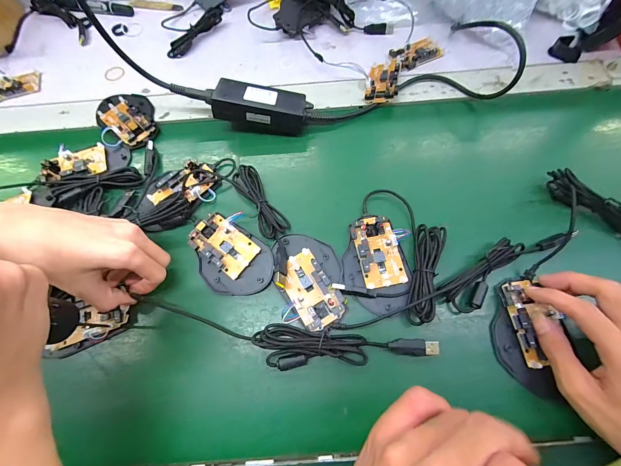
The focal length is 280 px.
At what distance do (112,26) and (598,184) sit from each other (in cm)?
83.0

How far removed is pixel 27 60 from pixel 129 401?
545 millimetres

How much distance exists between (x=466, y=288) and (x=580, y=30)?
19.05 inches

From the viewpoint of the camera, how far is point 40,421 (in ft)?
0.54

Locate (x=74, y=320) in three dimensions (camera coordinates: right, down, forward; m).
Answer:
(-0.189, 0.071, 0.222)

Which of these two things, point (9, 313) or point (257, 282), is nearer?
point (9, 313)

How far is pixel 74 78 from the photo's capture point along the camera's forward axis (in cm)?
42.9

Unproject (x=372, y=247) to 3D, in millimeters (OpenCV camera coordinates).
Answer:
(68, 16, 306)

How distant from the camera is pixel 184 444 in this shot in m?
0.27

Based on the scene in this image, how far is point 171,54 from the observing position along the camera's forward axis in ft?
1.44

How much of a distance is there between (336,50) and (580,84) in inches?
13.97

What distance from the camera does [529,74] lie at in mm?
401

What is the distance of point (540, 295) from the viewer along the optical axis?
9.86 inches

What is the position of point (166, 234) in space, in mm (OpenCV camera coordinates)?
(-172, 2, 331)

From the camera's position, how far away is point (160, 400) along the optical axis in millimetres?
281

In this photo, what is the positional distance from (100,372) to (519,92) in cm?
63.2

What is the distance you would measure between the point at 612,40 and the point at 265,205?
58.6cm

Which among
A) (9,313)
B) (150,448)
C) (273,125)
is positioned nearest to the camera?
(9,313)

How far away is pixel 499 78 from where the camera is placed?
401mm

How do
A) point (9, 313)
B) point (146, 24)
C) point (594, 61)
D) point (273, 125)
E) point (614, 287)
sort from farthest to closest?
point (146, 24)
point (594, 61)
point (273, 125)
point (614, 287)
point (9, 313)

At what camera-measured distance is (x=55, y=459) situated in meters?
0.17

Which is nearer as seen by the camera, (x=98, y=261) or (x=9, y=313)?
(x=9, y=313)

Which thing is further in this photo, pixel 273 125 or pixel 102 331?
pixel 273 125
